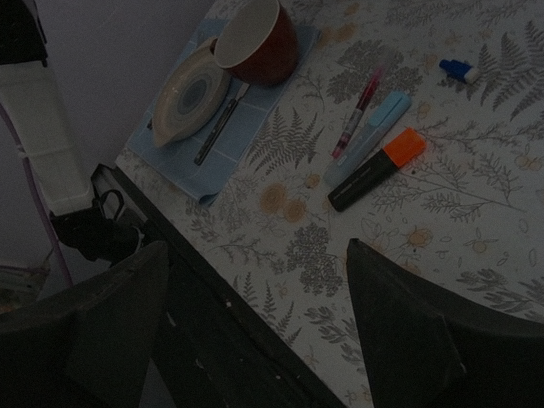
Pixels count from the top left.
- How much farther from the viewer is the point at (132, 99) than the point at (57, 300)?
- 0.710 metres.
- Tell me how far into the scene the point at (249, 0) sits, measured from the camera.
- 0.687 metres.
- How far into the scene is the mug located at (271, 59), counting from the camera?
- 0.473 metres.
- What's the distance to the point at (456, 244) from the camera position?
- 0.307 metres.
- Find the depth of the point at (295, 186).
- 0.438 metres.
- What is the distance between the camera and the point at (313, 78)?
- 0.492 metres.
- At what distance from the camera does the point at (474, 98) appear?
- 0.344 metres.
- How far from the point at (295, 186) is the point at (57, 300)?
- 0.363 metres.
